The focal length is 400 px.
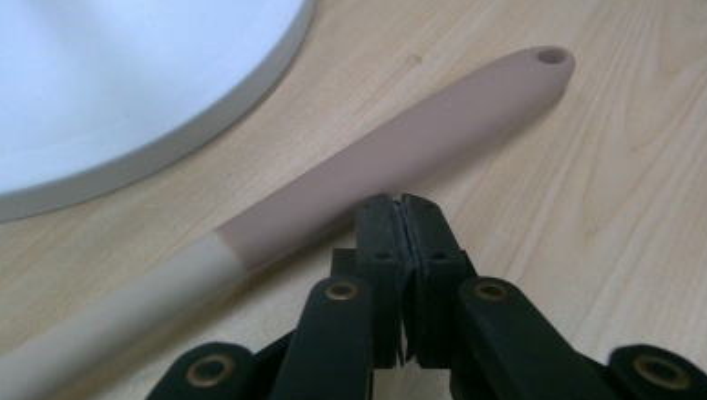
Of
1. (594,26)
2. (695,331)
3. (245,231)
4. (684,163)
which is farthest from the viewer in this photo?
(594,26)

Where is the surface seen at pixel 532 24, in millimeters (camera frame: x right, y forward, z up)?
(72, 159, 71)

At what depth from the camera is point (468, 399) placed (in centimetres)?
6.8

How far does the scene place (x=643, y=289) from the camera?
118 millimetres

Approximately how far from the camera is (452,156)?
112mm

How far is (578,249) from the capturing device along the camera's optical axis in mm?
121

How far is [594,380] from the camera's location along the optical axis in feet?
0.158

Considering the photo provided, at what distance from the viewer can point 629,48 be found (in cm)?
15.9

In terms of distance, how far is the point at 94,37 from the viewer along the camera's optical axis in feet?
0.408

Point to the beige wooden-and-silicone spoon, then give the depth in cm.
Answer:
(335, 190), 9.0 cm

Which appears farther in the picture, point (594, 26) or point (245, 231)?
point (594, 26)

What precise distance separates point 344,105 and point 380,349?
0.086 m

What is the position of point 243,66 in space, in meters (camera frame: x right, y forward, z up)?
(-0.034, 0.123, 0.041)

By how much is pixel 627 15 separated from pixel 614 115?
56mm

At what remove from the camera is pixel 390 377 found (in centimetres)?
10.1

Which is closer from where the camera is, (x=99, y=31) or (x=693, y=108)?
(x=99, y=31)

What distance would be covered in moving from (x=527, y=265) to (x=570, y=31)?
0.104 m

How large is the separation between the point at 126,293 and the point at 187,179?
0.045 metres
